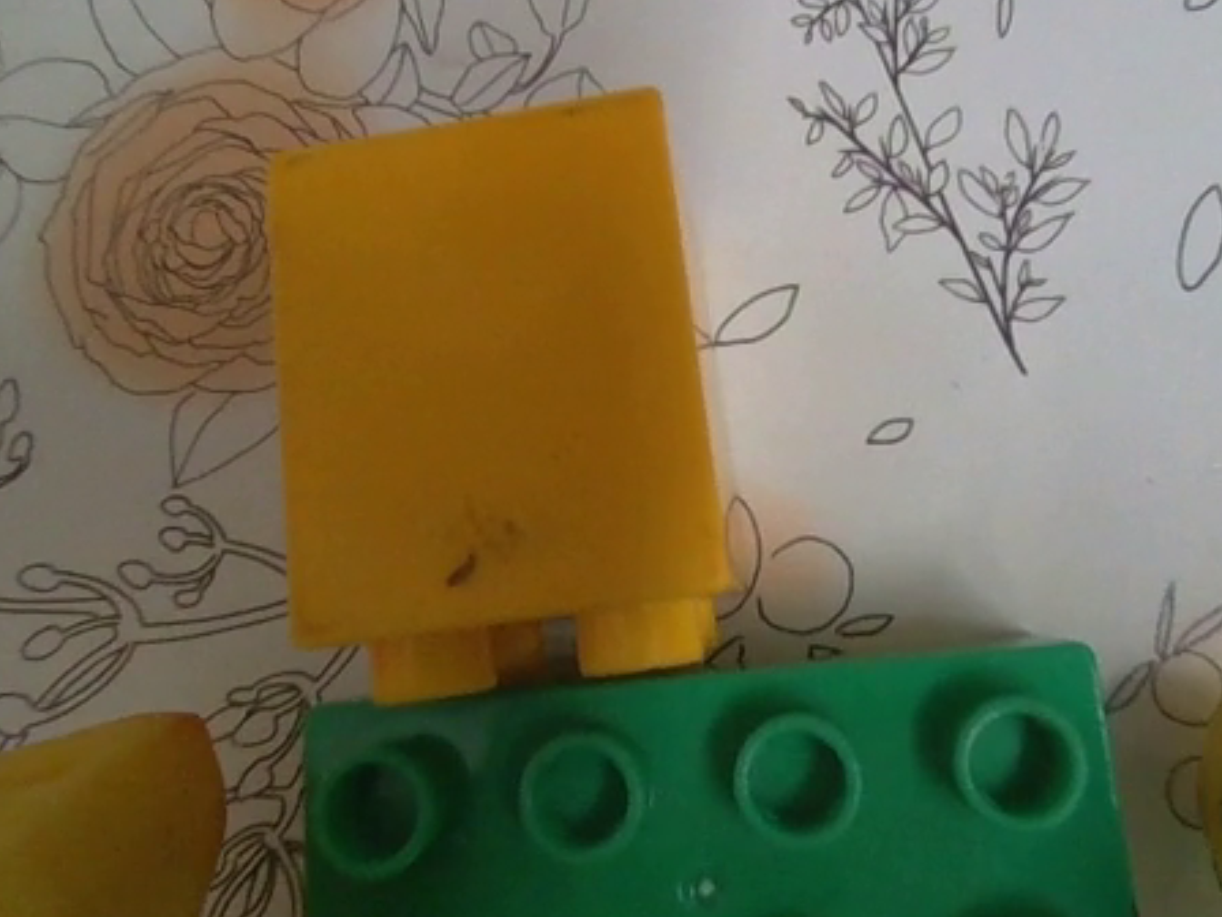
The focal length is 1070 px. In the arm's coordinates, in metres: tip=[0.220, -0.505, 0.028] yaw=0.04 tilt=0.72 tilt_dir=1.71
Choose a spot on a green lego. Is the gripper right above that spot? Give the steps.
Green lego: at (721, 833)
Spot straight below the gripper: (708, 759)
Gap right in the picture ≈ 0.002 m
Gap up in the picture ≈ -0.004 m
Picture right, in the arm's axes = (cos(yaw), sin(yaw)) = (cos(0.04), sin(0.04)) = (0.999, 0.040)
Picture up, in the arm's axes = (-sin(yaw), cos(yaw)) = (-0.040, 0.999)
Move = gap right × picture right + gap up × picture up = 0.002 × (0.999, 0.040) + (-0.004) × (-0.040, 0.999) = (0.002, -0.004) m
Target = tip + move = (0.220, -0.505) + (0.002, -0.004) = (0.222, -0.509) m
Length of the move = √(0.002² + (-0.004)²) = 0.004 m
Lined up (within 0.02 m)? 0.004 < 0.02, so yes
